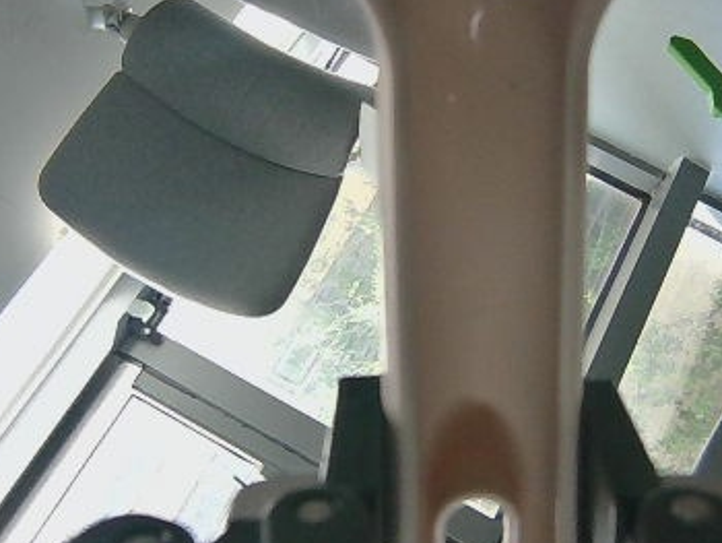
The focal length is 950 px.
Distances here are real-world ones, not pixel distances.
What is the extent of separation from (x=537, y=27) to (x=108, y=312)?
1914 mm

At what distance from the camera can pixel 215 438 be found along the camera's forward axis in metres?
2.01

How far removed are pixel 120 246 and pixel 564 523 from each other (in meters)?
1.37

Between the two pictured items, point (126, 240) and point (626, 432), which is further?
point (126, 240)

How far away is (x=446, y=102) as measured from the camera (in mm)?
126

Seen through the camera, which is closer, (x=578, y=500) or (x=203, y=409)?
(x=578, y=500)

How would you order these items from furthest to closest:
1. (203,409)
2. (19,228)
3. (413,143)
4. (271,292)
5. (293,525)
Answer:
1. (203,409)
2. (19,228)
3. (271,292)
4. (413,143)
5. (293,525)

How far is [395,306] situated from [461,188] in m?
0.02

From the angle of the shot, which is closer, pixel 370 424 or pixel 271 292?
pixel 370 424

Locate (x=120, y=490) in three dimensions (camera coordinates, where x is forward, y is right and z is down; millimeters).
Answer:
(1971, -480, 436)

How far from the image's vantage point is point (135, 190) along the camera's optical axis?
4.818ft

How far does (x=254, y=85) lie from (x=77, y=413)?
0.83m

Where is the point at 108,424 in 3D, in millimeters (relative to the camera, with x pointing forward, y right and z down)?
(1961, -504, 304)

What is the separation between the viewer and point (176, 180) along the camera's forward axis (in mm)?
1467

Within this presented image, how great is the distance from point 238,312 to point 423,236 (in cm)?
133.5

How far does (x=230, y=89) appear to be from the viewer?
1.46 m

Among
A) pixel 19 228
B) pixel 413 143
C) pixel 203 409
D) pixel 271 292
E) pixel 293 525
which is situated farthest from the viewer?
pixel 203 409

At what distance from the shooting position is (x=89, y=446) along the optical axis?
6.352 feet

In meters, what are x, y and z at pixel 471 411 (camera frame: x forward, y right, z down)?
(0.135, 0.016, 0.020)

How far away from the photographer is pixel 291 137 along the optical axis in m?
1.45

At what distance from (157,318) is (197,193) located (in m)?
0.57

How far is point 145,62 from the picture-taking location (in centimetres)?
148.2

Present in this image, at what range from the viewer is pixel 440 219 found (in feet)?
0.42
